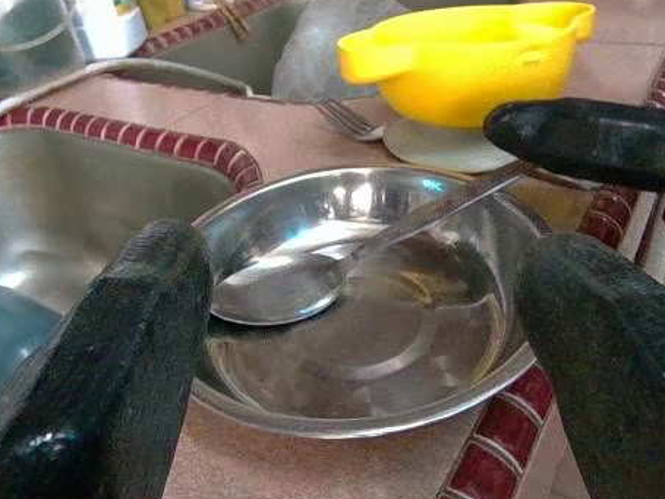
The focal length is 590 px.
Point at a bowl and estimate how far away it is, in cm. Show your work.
Location: (446, 65)
Edge pixels: (341, 73), (572, 61)
Span in pixels = √((572 − 341)² + (73 − 61)²) = 231 px
Actual span ≈ 11.6 cm
Depth = focal length × actual span ÷ span in pixels = 590 × 11.6 ÷ 231 = 29.6 cm
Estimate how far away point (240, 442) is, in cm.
18.7
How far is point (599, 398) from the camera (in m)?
0.08
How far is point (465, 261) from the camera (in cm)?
24.4
